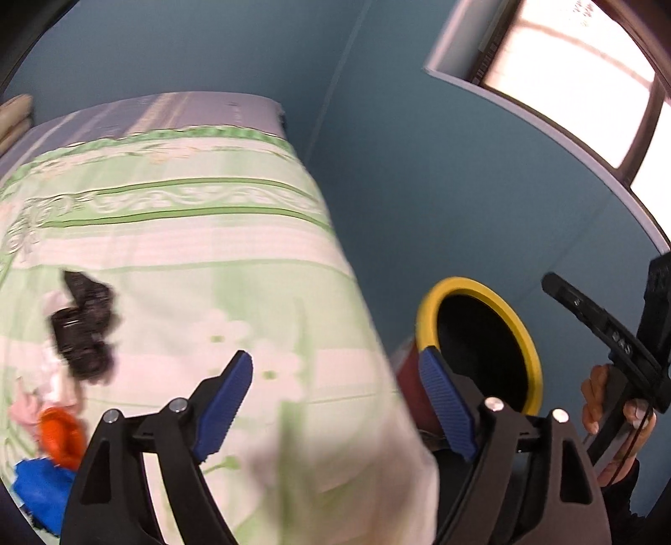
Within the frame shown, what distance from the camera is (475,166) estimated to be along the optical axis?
0.509 meters

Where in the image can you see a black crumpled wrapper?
[84, 327]

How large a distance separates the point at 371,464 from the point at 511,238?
0.496 m

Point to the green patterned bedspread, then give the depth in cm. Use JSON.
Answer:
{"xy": [201, 252], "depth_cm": 29.9}

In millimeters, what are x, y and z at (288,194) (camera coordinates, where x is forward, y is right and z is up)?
(424, -82, 157)

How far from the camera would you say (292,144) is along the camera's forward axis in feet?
4.781

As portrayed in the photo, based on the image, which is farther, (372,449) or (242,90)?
(242,90)

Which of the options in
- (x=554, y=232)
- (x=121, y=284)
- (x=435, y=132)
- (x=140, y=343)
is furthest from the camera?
(x=435, y=132)

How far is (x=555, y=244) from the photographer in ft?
1.154

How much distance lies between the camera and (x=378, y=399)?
25.6 centimetres

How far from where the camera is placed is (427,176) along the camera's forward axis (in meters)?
0.661

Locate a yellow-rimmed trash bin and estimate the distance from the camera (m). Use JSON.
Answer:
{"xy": [428, 319], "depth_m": 0.319}

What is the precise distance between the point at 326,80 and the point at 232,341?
1542 mm

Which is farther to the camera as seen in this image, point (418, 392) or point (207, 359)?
point (418, 392)

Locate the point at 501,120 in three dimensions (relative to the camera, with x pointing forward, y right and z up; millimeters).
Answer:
(411, 382, 380)

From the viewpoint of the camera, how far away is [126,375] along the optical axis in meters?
0.183

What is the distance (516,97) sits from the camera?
0.475 metres

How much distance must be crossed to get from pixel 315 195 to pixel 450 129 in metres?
0.429

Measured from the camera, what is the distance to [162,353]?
21.2cm

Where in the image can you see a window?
(579,71)

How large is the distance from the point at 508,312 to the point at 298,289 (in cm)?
38.0
